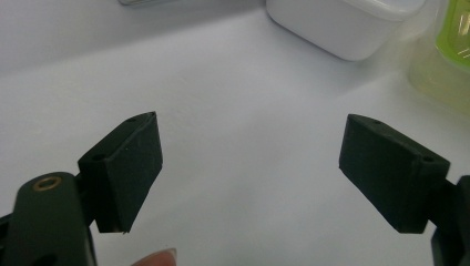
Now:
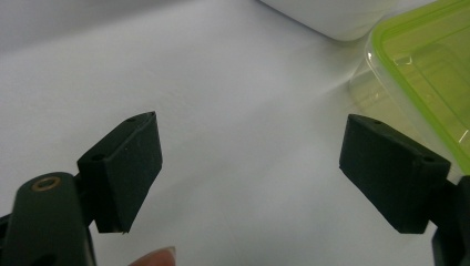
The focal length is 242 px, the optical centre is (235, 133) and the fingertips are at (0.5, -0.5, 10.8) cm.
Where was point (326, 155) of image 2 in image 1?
[331, 158]
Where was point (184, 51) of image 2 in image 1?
[207, 66]
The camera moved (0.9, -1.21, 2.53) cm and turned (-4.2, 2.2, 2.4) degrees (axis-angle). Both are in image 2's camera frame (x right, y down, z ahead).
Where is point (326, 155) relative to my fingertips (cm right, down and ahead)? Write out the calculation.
In image 1: (331, 158)
Lens distortion: small
Without the rotation = (331, 158) rotated by (4.2, -2.2, -2.4) degrees = (321, 136)
Parallax in y = 136 - 155 = -19 px
Pixels from centre = 136 - 133 = 3 px
Depth = (focal length × move down - pixels from centre × move ahead) / parallax = (242 × (-1.21) - 3 × 2.53) / (-19) = (-292.82 - 7.59) / (-19) = -300.41 / (-19) = 15.8 cm
Right of the camera = (x - centre x) × depth / focal length = (326 - 235) × 15.8 / 242 = 5.9 cm
Down from the camera = (y - centre y) × depth / focal length = (155 - 133) × 15.8 / 242 = 1.4 cm
Offset = (right, down, depth) - fingertips = (5.9, 1.4, 15.8) - (0.5, -0.5, 10.8) = (5.4, 1.9, 5.0) cm
Between the fingers? no
